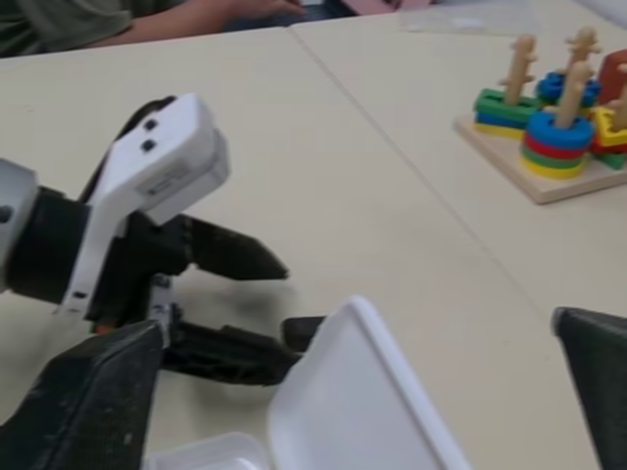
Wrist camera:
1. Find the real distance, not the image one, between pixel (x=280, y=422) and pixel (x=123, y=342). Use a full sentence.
In the real scene, pixel (x=280, y=422) and pixel (x=123, y=342) are separated by 7.6 inches, point to point.
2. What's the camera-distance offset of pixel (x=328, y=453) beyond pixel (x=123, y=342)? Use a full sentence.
In this image, pixel (x=328, y=453) is behind pixel (x=123, y=342) by roughly 5.9 inches.
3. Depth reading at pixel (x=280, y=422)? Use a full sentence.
The range from the camera to pixel (x=280, y=422) is 10.4 inches.
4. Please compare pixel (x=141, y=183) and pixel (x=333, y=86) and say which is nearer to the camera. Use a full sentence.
Of pixel (x=141, y=183) and pixel (x=333, y=86), the lower depth value goes to pixel (x=141, y=183).
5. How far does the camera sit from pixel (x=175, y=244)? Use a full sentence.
The distance between the lens and pixel (x=175, y=244) is 10.9 inches.
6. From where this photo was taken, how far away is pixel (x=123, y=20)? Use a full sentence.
The camera sees pixel (x=123, y=20) at a depth of 34.3 inches.
